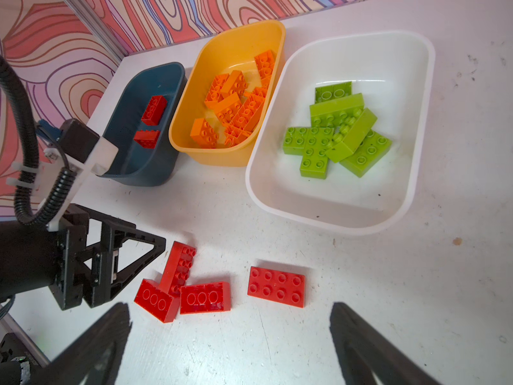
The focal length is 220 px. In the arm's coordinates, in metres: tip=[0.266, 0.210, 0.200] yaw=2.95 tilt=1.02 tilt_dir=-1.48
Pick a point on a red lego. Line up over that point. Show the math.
Red lego: pixel (278, 286)
Going straight down, the gripper lands at: (292, 312)
Error right in the picture: about -0.009 m
Error up in the picture: about 0.025 m
Picture right, in the arm's axes = (cos(yaw), sin(yaw)) = (cos(2.95), sin(2.95)) = (-0.982, 0.190)
Picture up, in the arm's axes = (-sin(yaw), cos(yaw)) = (-0.190, -0.982)
Move = error right * picture right + error up * picture up = -0.009 * (-0.982, 0.190) + 0.025 * (-0.190, -0.982) = (0.004, -0.026) m
Goal = tip + move = (0.266, 0.210) + (0.004, -0.026) = (0.270, 0.184) m
Length of the move = sqrt(0.004^2 + (-0.026)^2) = 0.026 m
Already lined up (within 0.02 m)? 0.026 >= 0.02, so no
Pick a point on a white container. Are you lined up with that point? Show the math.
White container: pixel (345, 203)
Going straight down, the gripper lands at: (292, 312)
Error right in the picture: about 0.081 m
Error up in the picture: about 0.111 m
Picture right, in the arm's axes = (cos(yaw), sin(yaw)) = (cos(2.95), sin(2.95)) = (-0.982, 0.190)
Picture up, in the arm's axes = (-sin(yaw), cos(yaw)) = (-0.190, -0.982)
Move = error right * picture right + error up * picture up = 0.081 * (-0.982, 0.190) + 0.111 * (-0.190, -0.982) = (-0.101, -0.094) m
Goal = tip + move = (0.266, 0.210) + (-0.101, -0.094) = (0.165, 0.116) m
Length of the move = sqrt((-0.101)^2 + (-0.094)^2) = 0.138 m
Lined up (within 0.02 m)? 0.138 >= 0.02, so no
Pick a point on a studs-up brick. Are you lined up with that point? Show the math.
Studs-up brick: pixel (152, 298)
Going straight down, the gripper lands at: (292, 312)
Error right in the picture: about -0.186 m
Error up in the picture: about 0.019 m
Picture right, in the arm's axes = (cos(yaw), sin(yaw)) = (cos(2.95), sin(2.95)) = (-0.982, 0.190)
Picture up, in the arm's axes = (-sin(yaw), cos(yaw)) = (-0.190, -0.982)
Move = error right * picture right + error up * picture up = -0.186 * (-0.982, 0.190) + 0.019 * (-0.190, -0.982) = (0.179, -0.054) m
Goal = tip + move = (0.266, 0.210) + (0.179, -0.054) = (0.445, 0.156) m
Length of the move = sqrt(0.179^2 + (-0.054)^2) = 0.187 m
Lined up (within 0.02 m)? 0.187 >= 0.02, so no
